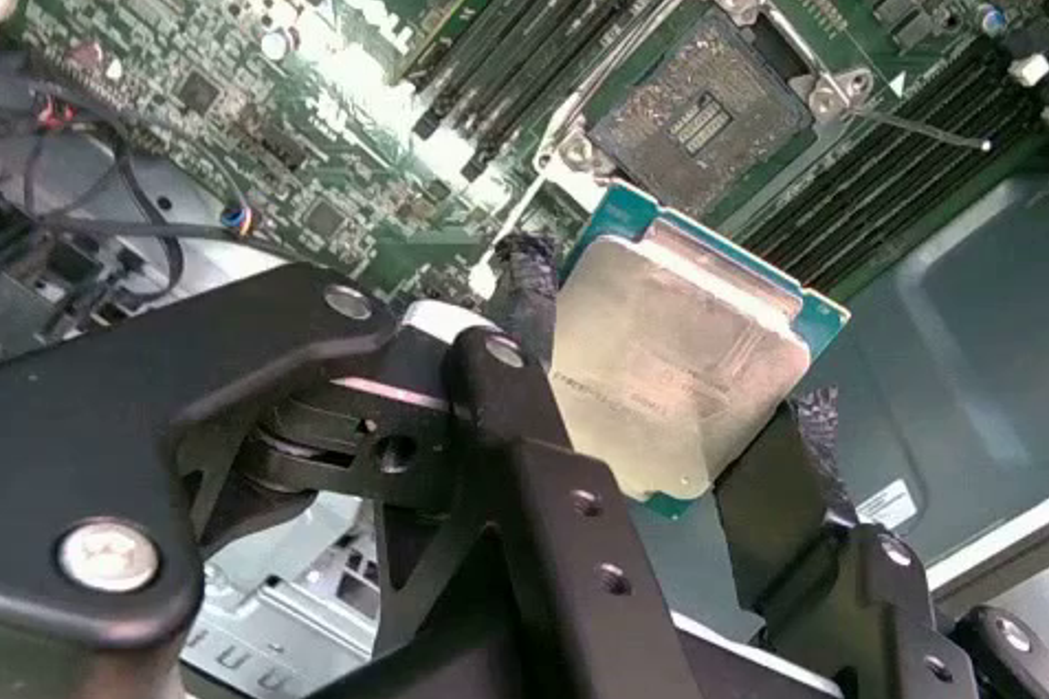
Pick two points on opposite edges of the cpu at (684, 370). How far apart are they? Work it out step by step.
Real size: about 4.2 cm
Endpoints: (557, 294), (766, 420)
Size in the image = sqrt((766 - 557)^2 + (420 - 294)^2) = 244 px
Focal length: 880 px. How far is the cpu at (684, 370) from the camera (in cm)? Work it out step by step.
Distance = focal length * real size / size in the image = 880 * 4.2 / 244 = 15.1 cm
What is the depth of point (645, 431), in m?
0.153
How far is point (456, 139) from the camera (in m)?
0.302
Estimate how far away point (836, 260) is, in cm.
32.4
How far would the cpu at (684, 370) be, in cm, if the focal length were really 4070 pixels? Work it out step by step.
Distance = focal length * real size / size in the image = 4070 * 4.2 / 244 = 70.1 cm
